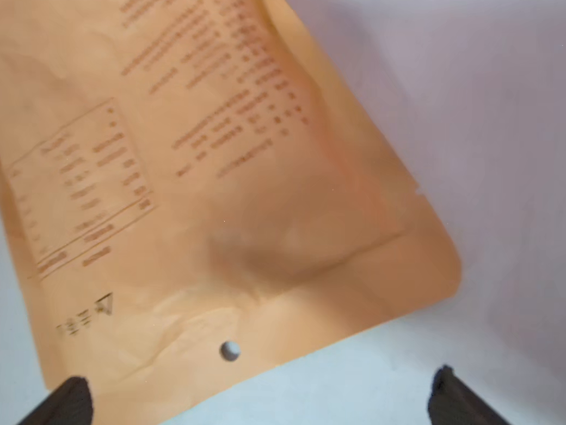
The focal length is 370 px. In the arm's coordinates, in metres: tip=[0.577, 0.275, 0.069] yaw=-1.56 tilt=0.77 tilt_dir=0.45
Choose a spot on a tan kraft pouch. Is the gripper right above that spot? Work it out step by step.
Tan kraft pouch: pixel (183, 116)
Spot straight below the gripper: (295, 359)
Offset right in the image: about -0.037 m
Offset up in the image: about 0.086 m
Image right, in the arm's axes = (cos(yaw), sin(yaw)) = (cos(-1.56), sin(-1.56)) = (0.011, -1.000)
Image up, in the arm's axes = (-sin(yaw), cos(yaw)) = (1.000, 0.011)
Move = offset right * image right + offset up * image up = -0.037 * (0.011, -1.000) + 0.086 * (1.000, 0.011) = (0.086, 0.038) m
Goal = tip + move = (0.577, 0.275) + (0.086, 0.038) = (0.663, 0.313) m
Distance to move = sqrt(0.086^2 + 0.038^2) = 0.094 m
Lined up (within 0.02 m)? 0.094 >= 0.02, so no
